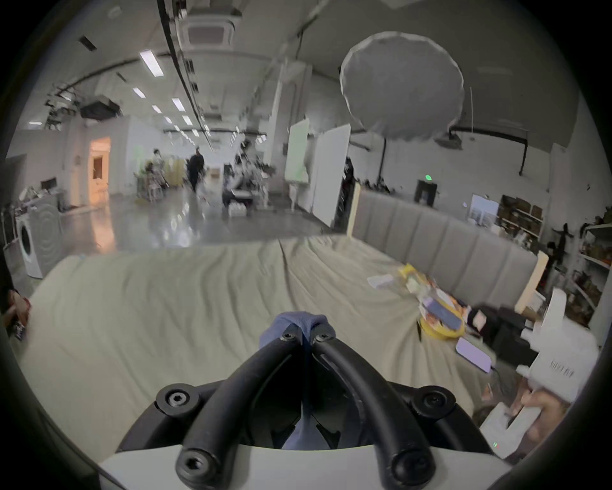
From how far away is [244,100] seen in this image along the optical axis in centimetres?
545.6

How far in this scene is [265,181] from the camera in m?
4.013

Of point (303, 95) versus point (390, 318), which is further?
point (303, 95)

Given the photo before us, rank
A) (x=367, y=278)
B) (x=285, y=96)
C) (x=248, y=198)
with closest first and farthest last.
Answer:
(x=367, y=278) → (x=248, y=198) → (x=285, y=96)

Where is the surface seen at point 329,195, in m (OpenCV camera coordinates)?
(0.396, -0.871, 3.022)

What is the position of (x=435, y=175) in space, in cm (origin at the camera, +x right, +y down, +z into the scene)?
(508.6, -278.4, 564.6)

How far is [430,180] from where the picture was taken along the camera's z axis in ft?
19.380

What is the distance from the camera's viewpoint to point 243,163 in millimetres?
3488

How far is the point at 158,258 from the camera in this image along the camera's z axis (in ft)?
2.127

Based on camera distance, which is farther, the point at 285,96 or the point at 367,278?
the point at 285,96

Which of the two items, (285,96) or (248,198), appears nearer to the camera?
(248,198)

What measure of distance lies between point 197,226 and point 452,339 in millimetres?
3170

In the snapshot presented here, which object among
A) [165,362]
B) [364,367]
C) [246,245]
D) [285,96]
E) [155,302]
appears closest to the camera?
[364,367]

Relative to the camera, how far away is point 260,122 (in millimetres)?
5915

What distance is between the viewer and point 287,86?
4.440 m

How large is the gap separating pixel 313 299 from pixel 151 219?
12.047 feet

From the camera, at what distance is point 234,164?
363.1cm

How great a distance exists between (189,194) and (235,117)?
3.700 meters

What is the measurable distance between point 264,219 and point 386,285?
2.832 m

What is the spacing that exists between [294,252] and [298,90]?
645.9 centimetres

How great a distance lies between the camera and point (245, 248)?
2.882ft

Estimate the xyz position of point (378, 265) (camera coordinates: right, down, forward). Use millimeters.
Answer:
(368, 103, 881)

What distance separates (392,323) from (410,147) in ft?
28.747
